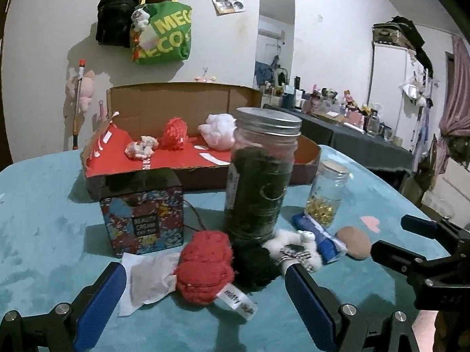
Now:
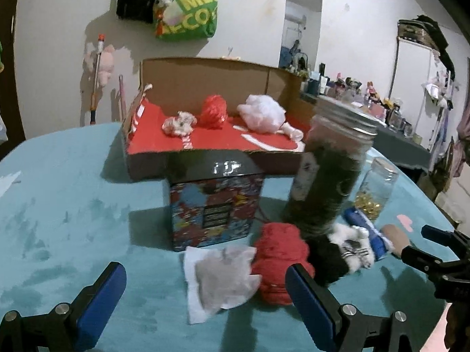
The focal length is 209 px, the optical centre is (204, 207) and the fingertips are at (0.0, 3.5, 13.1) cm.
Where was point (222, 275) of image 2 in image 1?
[145, 275]
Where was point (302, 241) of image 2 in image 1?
[227, 245]
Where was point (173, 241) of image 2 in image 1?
[114, 249]
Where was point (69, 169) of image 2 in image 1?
[43, 191]
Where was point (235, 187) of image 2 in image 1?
[155, 200]
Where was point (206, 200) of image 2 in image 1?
[133, 211]
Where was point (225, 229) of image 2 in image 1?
[158, 238]
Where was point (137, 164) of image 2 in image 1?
[95, 186]
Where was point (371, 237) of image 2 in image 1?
[319, 240]
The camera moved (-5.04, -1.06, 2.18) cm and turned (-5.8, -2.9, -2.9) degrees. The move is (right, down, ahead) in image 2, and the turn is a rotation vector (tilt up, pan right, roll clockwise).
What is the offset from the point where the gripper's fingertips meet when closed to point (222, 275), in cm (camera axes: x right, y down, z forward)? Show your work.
In image 1: (145, 275)
Lens distortion: small
Without the rotation = (145, 275) rotated by (5.8, 2.9, 2.9) degrees = (155, 249)
Shift in x = 155 − 222 = -67 px
Pixels from centre = 155 − 204 = -49 px
Depth = (focal length × move right − pixels from centre × move ahead) ÷ shift = (209 × (-5.04) − (-49) × 2.18) ÷ (-67) = (-1053.36 − (-106.82)) ÷ (-67) = -946.54 ÷ (-67) = 14.1 cm
Right of the camera ≈ 1.3 cm
Down from the camera ≈ 4.8 cm
From the fingertips = (right, down, depth) − fingertips = (1.3, 4.8, 14.1) − (0.0, 3.5, 13.1) = (1.3, 1.3, 1.0) cm
Is that point where the fingertips would close? maybe
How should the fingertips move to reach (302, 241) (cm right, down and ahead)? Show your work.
In image 1: (227, 245)
Lens distortion: too large to triangulate
Depth by eye ≈ 14.9 cm
Right of the camera ≈ 7.6 cm
Down from the camera ≈ 2.7 cm
From the fingertips = (right, down, depth) − fingertips = (7.6, 2.7, 14.9) − (0.0, 3.5, 13.1) = (7.6, -0.8, 1.8) cm
Is that point where the fingertips would close? no
